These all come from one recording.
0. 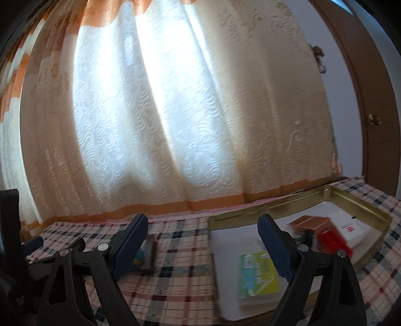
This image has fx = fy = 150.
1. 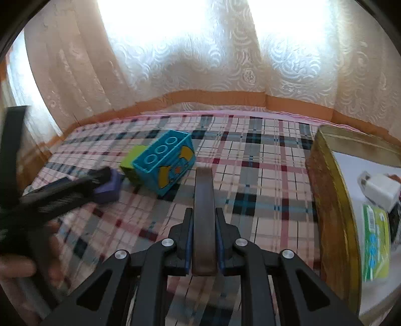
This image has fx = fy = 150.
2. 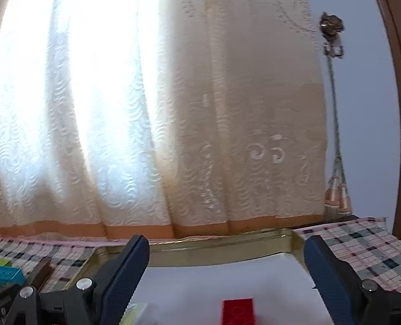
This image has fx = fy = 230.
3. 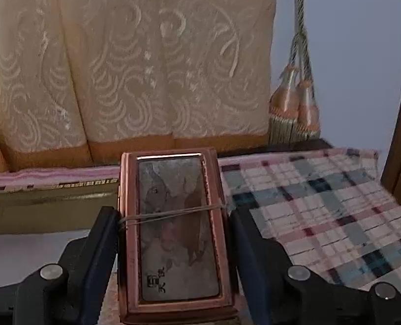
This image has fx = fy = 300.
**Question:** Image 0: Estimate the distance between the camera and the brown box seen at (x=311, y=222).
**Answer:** Depth: 19.5 cm.

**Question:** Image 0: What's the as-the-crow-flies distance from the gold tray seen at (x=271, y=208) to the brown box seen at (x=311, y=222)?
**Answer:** The distance is about 9.0 cm.

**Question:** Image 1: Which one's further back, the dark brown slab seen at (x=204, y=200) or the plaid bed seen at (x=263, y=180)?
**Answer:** The plaid bed is more distant.

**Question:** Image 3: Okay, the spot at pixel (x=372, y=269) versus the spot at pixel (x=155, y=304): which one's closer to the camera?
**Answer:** The spot at pixel (x=155, y=304) is nearer the lens.

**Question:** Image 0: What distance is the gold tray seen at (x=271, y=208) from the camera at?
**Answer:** Depth: 27.4 cm.

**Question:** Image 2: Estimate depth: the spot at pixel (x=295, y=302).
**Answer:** It's 19.8 cm away.

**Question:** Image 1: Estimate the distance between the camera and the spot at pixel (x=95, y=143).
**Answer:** I'd estimate 29.1 cm.

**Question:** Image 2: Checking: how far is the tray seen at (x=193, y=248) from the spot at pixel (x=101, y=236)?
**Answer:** About 22.8 cm.

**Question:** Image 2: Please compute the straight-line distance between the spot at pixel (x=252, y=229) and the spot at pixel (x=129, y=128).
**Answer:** ~29.4 cm

